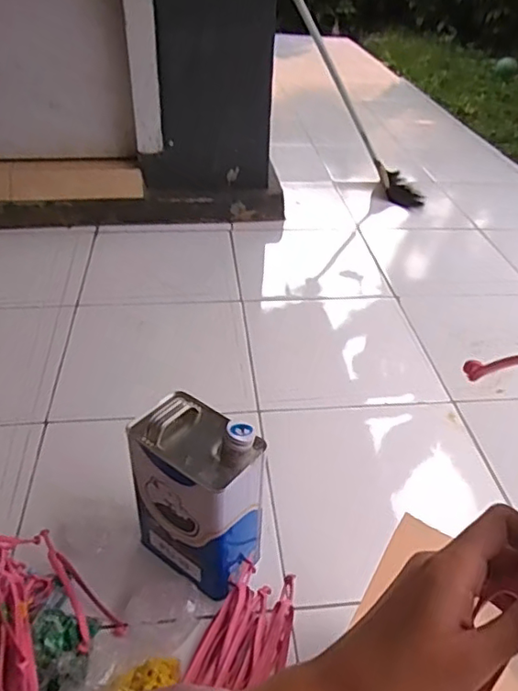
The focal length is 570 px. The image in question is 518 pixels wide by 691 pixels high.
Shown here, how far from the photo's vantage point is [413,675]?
22.6 centimetres

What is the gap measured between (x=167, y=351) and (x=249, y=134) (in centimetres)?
74.0

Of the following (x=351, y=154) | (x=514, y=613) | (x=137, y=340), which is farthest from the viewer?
(x=351, y=154)

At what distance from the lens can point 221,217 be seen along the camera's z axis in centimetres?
167.1

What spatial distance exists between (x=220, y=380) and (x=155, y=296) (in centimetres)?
34.7

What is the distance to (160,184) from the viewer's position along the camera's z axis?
63.96 inches

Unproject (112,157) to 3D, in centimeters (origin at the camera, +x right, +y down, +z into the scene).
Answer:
(-41.1, -52.7, 161.1)

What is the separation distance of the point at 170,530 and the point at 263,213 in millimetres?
1139

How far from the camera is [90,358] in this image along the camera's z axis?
1173 millimetres

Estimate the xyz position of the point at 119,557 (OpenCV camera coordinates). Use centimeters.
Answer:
(-19.7, 29.9, 81.6)

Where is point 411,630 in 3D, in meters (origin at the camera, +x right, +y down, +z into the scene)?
(0.062, 0.116, 0.233)

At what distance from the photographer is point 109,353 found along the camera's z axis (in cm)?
117.9

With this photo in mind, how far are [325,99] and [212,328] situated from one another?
51.85 inches

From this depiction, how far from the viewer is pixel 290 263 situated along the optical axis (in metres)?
1.901

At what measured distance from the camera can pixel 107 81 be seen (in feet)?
4.993

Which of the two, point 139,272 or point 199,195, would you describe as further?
point 199,195

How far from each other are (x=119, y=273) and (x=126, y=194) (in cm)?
29.6

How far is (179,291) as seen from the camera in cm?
138.2

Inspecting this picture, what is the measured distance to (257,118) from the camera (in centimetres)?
157.8

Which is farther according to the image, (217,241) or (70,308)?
(217,241)

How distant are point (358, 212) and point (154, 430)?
1.383m

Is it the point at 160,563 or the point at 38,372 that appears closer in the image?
the point at 160,563

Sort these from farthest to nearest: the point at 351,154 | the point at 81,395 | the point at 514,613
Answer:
1. the point at 351,154
2. the point at 81,395
3. the point at 514,613
